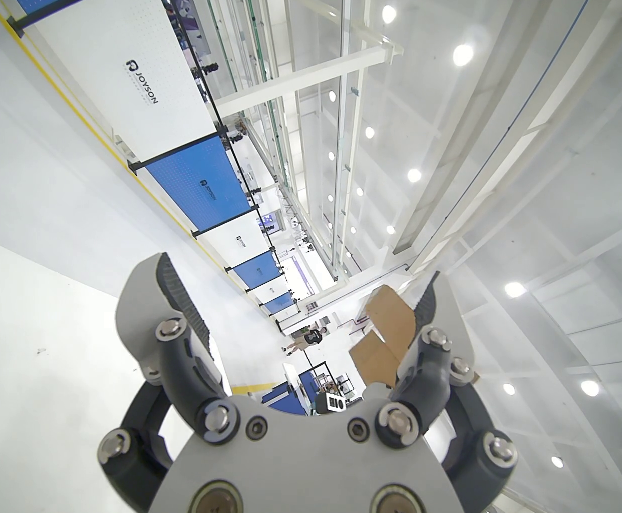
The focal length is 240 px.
the point at (410,114) observed depth: 3.7 metres
camera-to-point at (46,252) distance: 1.1 metres
range to the point at (213,215): 3.7 metres
